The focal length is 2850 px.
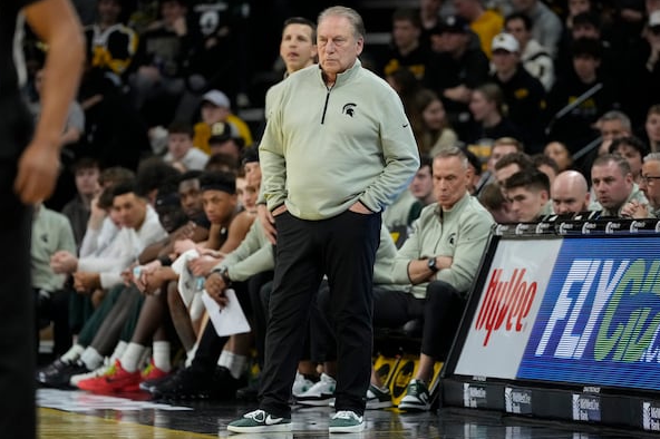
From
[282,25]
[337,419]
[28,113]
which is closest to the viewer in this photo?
[28,113]

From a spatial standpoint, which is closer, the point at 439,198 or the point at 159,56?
the point at 439,198

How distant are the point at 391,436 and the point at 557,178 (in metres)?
4.06

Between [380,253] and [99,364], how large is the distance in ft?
16.7

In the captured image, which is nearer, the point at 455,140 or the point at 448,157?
the point at 448,157

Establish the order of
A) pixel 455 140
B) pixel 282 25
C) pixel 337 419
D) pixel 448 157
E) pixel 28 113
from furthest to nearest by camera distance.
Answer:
pixel 282 25 → pixel 455 140 → pixel 448 157 → pixel 337 419 → pixel 28 113

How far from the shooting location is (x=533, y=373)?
16655mm

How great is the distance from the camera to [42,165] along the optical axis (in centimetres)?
761

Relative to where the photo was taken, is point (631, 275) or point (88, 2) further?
point (88, 2)

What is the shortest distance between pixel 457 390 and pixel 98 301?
7860 millimetres

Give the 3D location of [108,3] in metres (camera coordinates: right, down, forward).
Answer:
(-2.84, -2.77, 36.50)

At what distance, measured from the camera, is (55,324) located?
2705 cm

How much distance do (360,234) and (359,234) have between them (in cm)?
2

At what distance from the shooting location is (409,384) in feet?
59.6

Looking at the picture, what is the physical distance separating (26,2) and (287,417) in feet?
25.5

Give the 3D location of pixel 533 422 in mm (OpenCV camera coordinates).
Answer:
(1165, 1165, 16296)

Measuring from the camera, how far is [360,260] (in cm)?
1524

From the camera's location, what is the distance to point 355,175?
15.2 meters

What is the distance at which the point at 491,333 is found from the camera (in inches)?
691

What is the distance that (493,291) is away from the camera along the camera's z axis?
17812 millimetres

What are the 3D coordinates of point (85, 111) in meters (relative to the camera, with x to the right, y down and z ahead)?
(-2.95, -1.30, 34.38)

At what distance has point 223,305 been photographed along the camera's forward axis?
2027 cm

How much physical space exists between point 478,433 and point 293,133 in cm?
191
